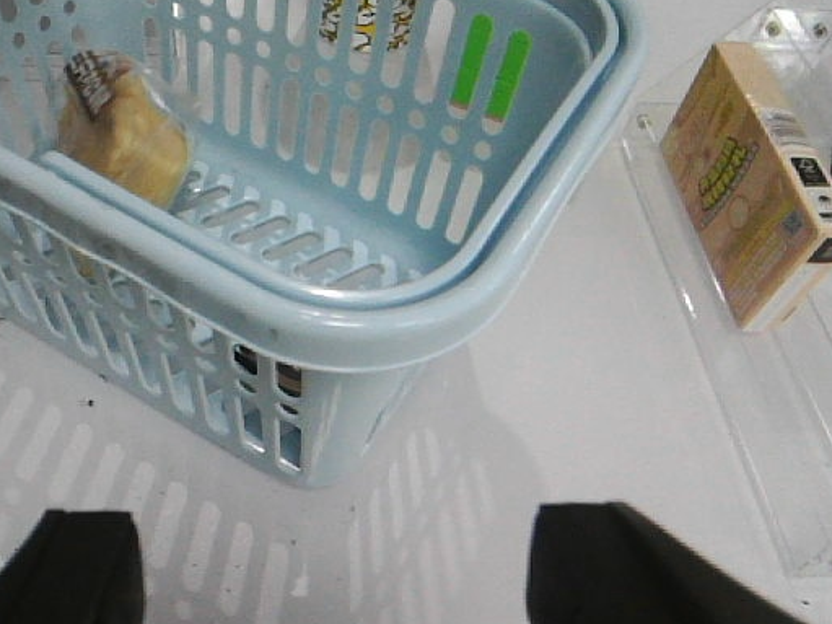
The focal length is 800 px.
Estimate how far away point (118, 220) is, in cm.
23.2
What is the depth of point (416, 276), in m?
0.462
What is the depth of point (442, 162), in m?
0.494
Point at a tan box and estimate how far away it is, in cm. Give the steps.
Location: (764, 201)
Opposite edges: (689, 212), (814, 150)
Apparent size = sqrt((814 - 689)**2 + (212 - 150)**2) = 140 px
Physical size ~ 8.3 cm
Distance from the camera = focal length * physical size / apparent size = 800 * 8.3 / 140 = 47.4 cm
